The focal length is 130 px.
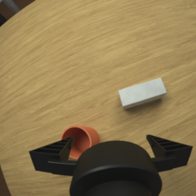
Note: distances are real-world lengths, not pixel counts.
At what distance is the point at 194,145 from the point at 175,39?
31.6cm

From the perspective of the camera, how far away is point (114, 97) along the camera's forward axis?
332 millimetres

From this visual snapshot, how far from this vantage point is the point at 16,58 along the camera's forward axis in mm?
464

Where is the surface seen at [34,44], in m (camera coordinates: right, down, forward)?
(-0.258, -0.214, 0.454)

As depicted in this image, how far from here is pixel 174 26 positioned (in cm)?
34.0

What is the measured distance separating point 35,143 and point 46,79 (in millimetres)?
205

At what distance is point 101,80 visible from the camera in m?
0.350

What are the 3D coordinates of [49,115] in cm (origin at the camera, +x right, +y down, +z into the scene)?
(-14.2, 5.0, 36.2)

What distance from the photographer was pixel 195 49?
0.308m

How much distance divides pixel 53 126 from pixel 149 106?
265mm

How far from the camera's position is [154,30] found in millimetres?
352

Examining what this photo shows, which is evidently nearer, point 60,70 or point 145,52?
point 145,52

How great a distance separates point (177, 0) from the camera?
0.365 metres

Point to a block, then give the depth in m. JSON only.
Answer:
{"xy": [142, 93], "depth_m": 0.273}

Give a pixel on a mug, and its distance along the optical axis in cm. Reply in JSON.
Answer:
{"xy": [81, 139], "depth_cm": 32.2}

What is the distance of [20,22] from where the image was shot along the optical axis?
538 mm

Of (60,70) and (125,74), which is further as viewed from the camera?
(60,70)

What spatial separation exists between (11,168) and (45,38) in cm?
50.4
